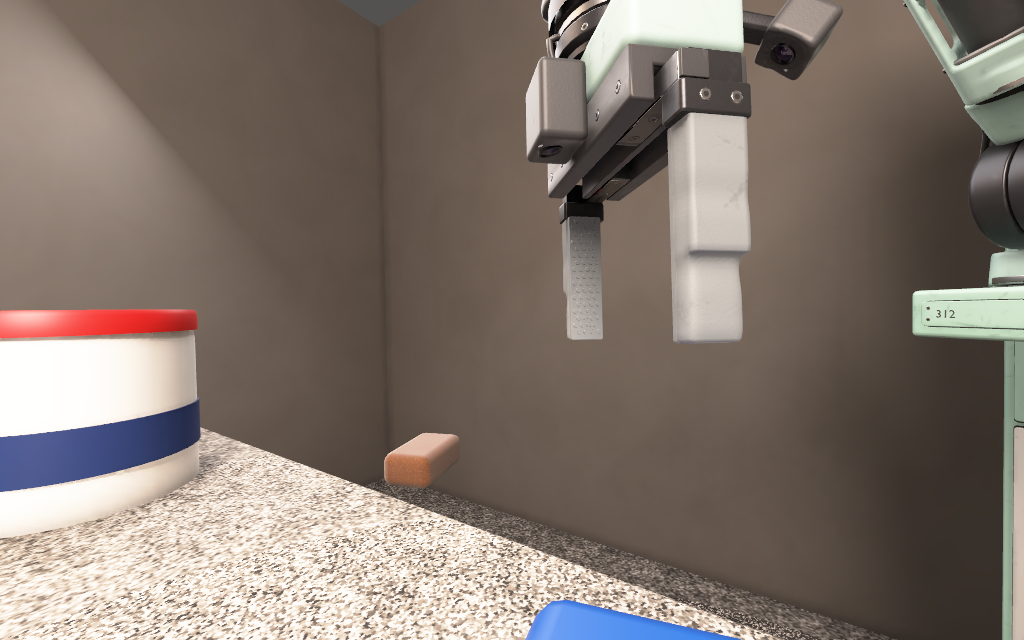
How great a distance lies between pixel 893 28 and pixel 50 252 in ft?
8.71

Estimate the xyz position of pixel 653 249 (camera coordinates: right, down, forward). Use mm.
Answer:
(526, -262, 1600)

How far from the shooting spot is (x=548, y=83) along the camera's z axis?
18.5cm

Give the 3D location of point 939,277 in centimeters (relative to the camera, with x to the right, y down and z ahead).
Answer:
(115.3, -11.5, 116.0)

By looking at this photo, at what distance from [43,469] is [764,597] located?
181.1 centimetres

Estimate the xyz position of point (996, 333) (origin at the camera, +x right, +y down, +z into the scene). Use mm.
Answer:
(452, 13, 401)

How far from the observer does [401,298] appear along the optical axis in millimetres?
2422

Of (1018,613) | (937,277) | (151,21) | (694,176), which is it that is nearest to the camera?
(694,176)

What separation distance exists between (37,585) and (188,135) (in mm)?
1867

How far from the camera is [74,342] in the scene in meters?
0.50

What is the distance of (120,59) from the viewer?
1.55 m

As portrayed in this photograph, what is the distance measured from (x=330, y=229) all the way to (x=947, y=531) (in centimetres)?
258.5

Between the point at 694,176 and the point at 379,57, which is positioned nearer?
the point at 694,176

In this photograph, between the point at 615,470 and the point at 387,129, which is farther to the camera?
the point at 387,129

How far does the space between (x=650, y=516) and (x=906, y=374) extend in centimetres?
93.4

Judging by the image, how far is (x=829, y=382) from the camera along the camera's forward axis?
1.30 meters

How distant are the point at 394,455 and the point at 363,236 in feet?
6.64

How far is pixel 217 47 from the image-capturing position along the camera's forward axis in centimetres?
180.5

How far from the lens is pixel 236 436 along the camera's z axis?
6.110 feet

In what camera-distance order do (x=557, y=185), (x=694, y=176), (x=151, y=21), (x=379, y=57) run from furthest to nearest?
1. (x=379, y=57)
2. (x=151, y=21)
3. (x=557, y=185)
4. (x=694, y=176)

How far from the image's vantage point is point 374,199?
2.44m

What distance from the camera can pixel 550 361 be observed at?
73.64 inches

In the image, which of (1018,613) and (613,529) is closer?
(1018,613)
